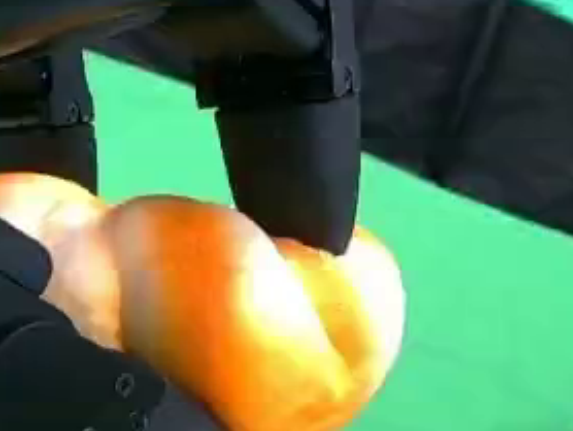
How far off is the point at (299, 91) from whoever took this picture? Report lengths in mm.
About 138 millimeters from the camera.

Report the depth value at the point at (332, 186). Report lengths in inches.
It's about 5.6 inches away.

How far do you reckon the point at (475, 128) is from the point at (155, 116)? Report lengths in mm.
558 millimeters

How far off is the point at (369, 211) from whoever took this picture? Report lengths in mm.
Roughly 479 millimeters from the viewpoint.

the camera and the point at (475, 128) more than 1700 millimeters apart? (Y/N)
N

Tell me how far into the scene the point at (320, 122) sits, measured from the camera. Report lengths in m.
The camera is 0.140 meters from the point at (320, 122).

